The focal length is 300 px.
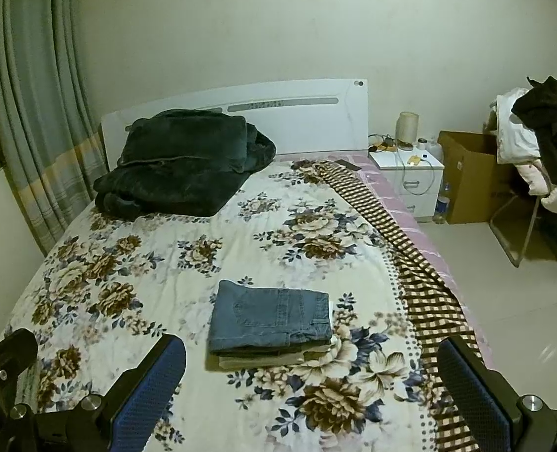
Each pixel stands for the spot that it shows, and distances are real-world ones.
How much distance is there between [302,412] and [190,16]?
2.075 metres

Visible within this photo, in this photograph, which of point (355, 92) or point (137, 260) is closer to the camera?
point (137, 260)

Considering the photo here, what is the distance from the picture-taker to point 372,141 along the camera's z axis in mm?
1960

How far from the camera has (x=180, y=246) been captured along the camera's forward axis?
1153mm

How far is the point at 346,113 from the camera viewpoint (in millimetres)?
1811

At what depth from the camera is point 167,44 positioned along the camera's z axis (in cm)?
161.2

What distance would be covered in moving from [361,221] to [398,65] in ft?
4.112

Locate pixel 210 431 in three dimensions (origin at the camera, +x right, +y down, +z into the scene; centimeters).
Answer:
(-17.0, 46.6, 57.2)

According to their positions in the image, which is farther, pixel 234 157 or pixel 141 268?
pixel 234 157

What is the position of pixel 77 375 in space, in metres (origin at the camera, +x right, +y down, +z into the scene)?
(-0.621, 0.424, 0.681)

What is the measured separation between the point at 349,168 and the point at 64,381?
63.43 inches

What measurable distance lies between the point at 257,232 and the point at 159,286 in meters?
0.433

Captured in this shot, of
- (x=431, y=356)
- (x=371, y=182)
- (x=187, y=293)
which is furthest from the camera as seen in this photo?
(x=371, y=182)

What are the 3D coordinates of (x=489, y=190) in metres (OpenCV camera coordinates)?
(1.437, -0.274, 1.721)

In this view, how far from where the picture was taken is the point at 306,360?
70.3 cm

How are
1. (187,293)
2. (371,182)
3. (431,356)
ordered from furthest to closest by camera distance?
(371,182)
(187,293)
(431,356)

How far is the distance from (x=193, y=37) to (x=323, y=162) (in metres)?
1.162

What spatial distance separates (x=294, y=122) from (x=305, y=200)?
706 mm

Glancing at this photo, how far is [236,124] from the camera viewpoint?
166.2 centimetres

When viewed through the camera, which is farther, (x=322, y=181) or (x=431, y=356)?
(x=322, y=181)

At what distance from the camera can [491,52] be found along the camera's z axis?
155.7cm

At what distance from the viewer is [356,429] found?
540 mm

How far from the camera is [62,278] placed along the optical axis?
103.1 cm
